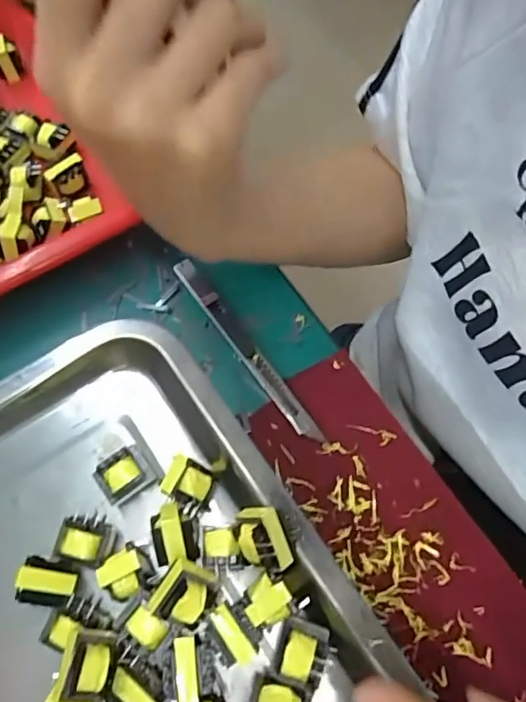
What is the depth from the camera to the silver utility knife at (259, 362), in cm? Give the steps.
Opposite edges: (180, 261), (318, 441)
True size across the line of sight ~ 12.6 cm
Size in pixels = sqrt((318 - 180)**2 + (441 - 261)**2) = 227 px
Focal length ~ 510 px
Distance from the camera = focal length * true size / size in pixels = 510 * 12.6 / 227 = 28.3 cm
